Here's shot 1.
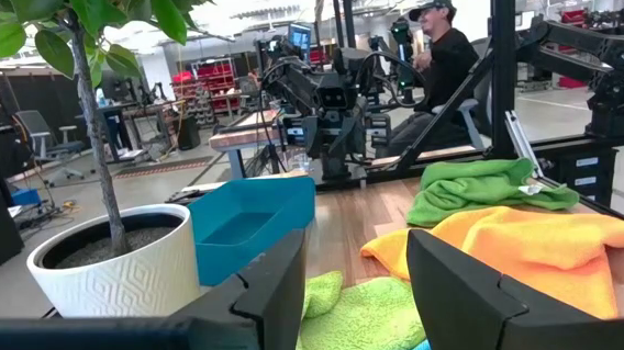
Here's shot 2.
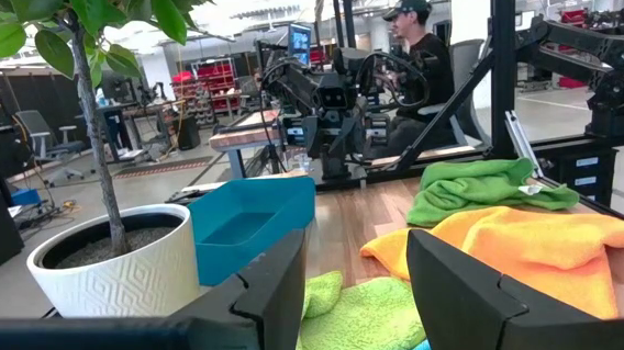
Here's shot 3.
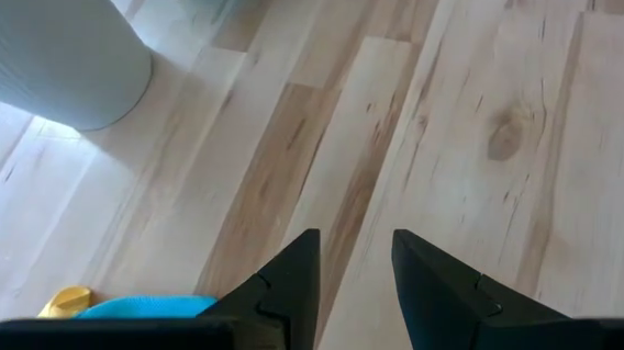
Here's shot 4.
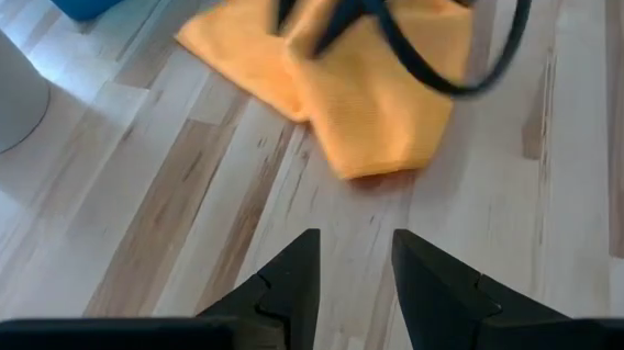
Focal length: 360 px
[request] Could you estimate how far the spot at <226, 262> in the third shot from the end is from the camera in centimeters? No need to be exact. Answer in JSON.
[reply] {"estimate_cm": 45}
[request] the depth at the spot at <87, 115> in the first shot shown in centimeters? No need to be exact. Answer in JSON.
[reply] {"estimate_cm": 30}
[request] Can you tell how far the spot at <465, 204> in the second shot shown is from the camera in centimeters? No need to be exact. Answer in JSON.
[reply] {"estimate_cm": 54}
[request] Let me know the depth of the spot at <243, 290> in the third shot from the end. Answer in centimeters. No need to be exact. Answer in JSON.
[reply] {"estimate_cm": 7}
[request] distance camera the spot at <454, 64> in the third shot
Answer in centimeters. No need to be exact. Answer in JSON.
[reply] {"estimate_cm": 23}
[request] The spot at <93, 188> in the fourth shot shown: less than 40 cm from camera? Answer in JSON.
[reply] {"estimate": true}
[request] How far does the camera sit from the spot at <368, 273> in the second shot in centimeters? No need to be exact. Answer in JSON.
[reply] {"estimate_cm": 43}
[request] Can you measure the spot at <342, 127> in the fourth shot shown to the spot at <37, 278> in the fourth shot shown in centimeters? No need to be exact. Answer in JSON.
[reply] {"estimate_cm": 23}
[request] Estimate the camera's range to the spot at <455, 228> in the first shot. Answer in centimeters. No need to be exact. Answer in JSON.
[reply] {"estimate_cm": 47}
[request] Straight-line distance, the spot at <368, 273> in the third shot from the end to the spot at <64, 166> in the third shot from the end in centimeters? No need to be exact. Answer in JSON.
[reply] {"estimate_cm": 522}
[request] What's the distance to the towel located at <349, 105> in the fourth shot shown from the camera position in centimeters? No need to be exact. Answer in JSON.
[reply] {"estimate_cm": 24}
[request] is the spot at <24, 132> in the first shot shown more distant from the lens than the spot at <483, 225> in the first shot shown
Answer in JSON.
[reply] {"estimate": true}
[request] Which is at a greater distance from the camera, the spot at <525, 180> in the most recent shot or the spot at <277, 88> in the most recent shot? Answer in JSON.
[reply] {"estimate": "spot at <277, 88> in the most recent shot"}
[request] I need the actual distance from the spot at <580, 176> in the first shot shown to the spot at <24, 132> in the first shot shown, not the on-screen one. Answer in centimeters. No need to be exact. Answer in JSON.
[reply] {"estimate_cm": 461}
